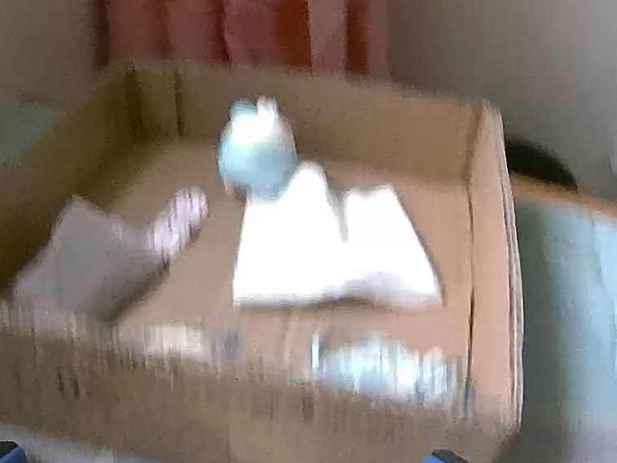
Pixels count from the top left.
> Which of the box at (x=67, y=375) or the light blue plush toy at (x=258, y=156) would leave less free room in a box after being packed?
the box
> Is the arm more likely to bump nearby things while moving the box at (x=67, y=375) than while moving the light blue plush toy?
yes
